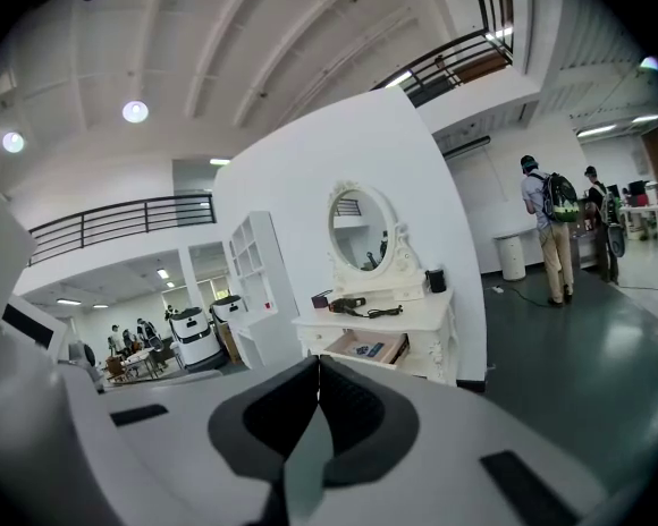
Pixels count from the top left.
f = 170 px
The spot at pixel (199,235) is more remote from the camera than the spot at pixel (188,371) by 1.3 meters.
Between the spot at pixel (394,311) and the spot at pixel (255,304), the one closer to the camera is the spot at pixel (394,311).
Seen from the camera, of the spot at pixel (205,212) and the spot at pixel (178,345) the further one is the spot at pixel (205,212).
The spot at pixel (185,336) appears at a camera distance of 2.0 meters.
